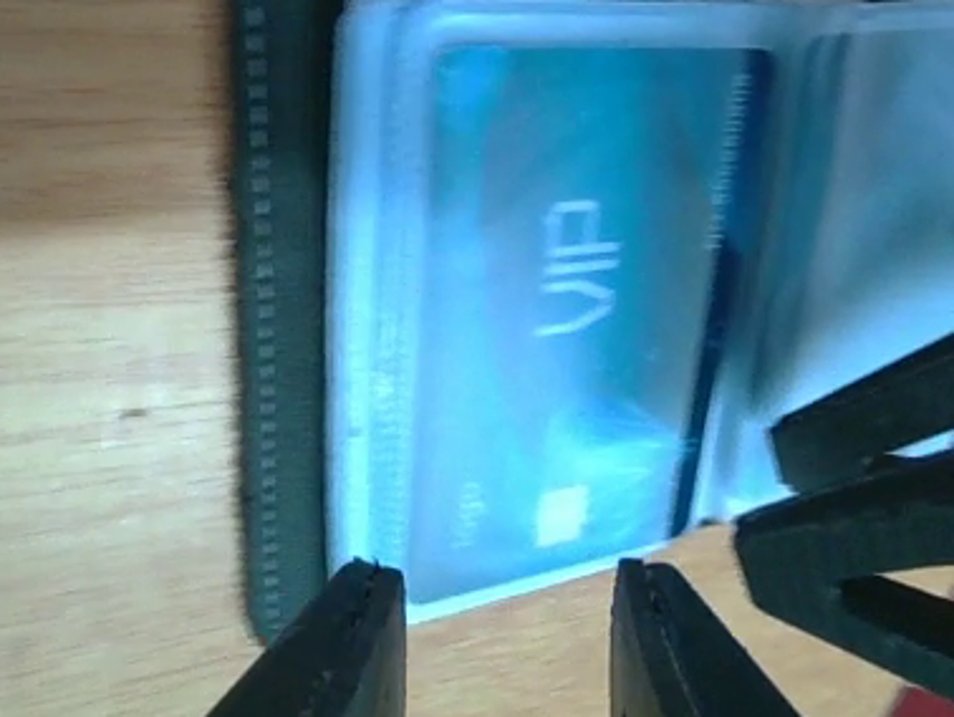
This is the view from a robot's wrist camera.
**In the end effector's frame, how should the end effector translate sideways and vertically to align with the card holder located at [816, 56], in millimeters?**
45 millimeters right; 36 millimeters up

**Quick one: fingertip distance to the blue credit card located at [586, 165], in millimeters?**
About 64 millimeters

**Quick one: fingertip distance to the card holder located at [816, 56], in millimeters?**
About 96 millimeters

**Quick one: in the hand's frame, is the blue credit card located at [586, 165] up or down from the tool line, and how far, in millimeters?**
25 millimeters up

